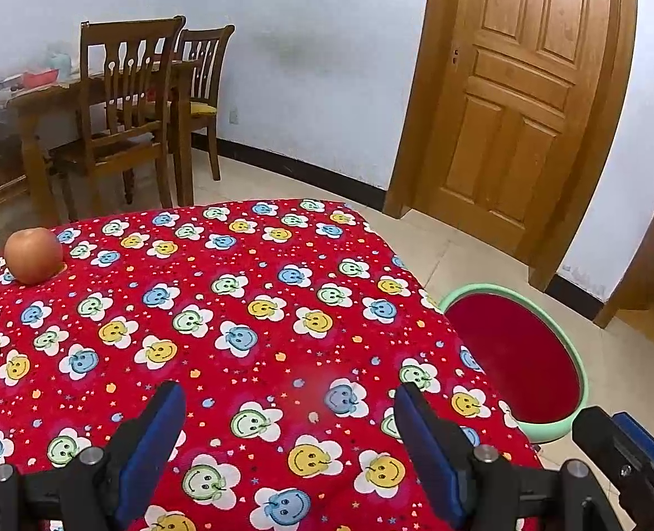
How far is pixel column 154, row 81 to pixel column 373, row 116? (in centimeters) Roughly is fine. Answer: About 106 cm, straight-line.
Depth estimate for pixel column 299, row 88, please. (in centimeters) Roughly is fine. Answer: 177 cm from the camera.
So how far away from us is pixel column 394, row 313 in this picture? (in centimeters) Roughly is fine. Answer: Somewhere near 35 cm.
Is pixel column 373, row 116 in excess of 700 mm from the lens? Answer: Yes.
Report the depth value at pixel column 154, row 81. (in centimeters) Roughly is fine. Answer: 105 cm.
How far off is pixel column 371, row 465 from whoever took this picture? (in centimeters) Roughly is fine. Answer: Roughly 21 cm.
